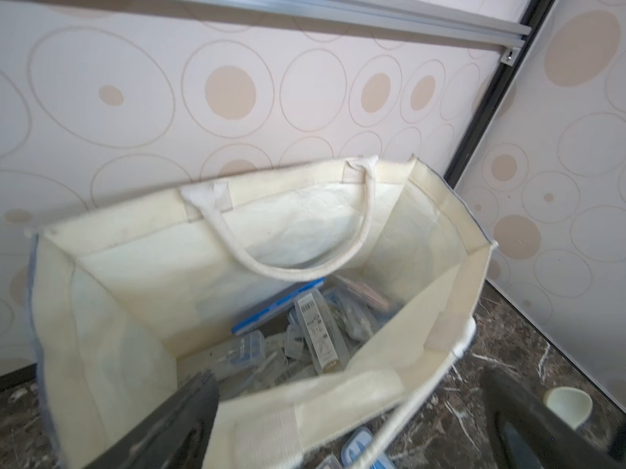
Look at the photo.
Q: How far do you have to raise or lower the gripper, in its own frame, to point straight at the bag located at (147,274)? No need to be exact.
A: down by 5 centimeters
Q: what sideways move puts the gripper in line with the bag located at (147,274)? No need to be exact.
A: left by 18 centimeters
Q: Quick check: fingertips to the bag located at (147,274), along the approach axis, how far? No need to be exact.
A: 13 centimeters
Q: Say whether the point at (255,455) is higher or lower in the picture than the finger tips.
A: lower
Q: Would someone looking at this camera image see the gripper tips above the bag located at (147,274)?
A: no
